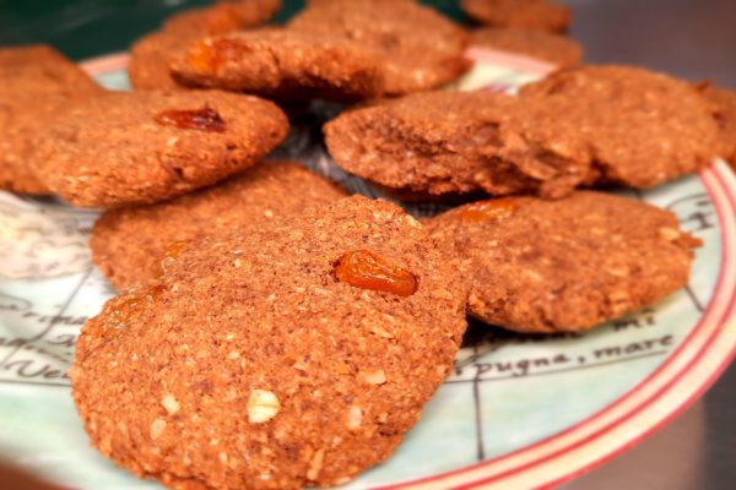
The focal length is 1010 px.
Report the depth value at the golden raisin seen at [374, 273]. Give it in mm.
176 millimeters.

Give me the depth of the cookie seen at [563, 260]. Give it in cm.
19.7 centimeters.

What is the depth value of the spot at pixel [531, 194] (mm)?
213 millimeters.

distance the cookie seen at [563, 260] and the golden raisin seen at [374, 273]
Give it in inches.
1.7 inches.

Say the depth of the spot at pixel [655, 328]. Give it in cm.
19.5 centimeters.

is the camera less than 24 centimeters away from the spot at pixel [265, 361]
Yes.

